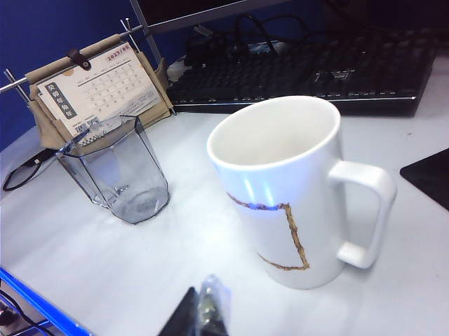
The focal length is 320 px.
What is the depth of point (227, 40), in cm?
64.9
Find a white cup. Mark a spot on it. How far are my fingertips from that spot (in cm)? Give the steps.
Where the fingertips would meet: at (198, 290), depth ≈ 9.6 cm
White cup: at (280, 189), depth ≈ 17.3 cm
Ahead = object depth − fingertip depth = 17.3 − 9.6 = 7.7 cm
Right of the fingertips ≈ 3.7 cm
Down from the fingertips ≈ -2.5 cm
Total distance = √(ahead² + right² + down²) = √(7.7² + 3.7² + (-2.5)²) = 8.9 cm
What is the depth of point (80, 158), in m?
0.295
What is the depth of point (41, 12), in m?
0.633
